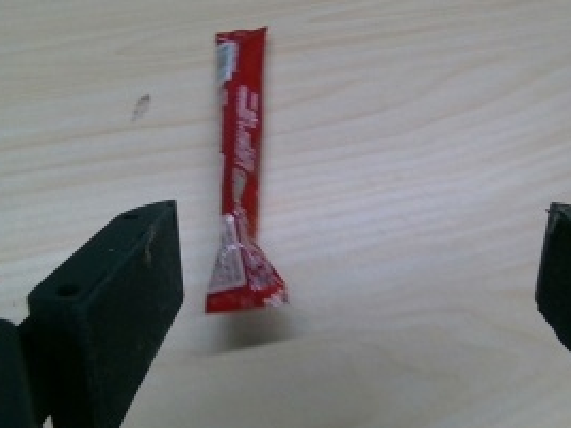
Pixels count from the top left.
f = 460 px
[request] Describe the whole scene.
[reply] A long, thin red packet with white printing lies on a pale surface with a wood-grain look. Dark gripper fingers show at the left and right edges of the photo. The image is slightly blurry, and there is a small dark mark on the surface to the left of the packet.
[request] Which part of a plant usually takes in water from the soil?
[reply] The roots
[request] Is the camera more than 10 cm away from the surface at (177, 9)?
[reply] yep
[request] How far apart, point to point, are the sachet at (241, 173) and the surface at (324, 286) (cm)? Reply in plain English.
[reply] About 5.7 cm, straight-line.
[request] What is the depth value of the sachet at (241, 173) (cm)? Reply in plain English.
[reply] 19.2 cm or so.
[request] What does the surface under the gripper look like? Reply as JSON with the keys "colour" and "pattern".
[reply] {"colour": "pale beige", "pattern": "wood grain"}
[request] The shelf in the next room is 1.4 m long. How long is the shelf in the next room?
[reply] 1.4 m
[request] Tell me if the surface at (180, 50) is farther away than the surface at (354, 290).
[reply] yep
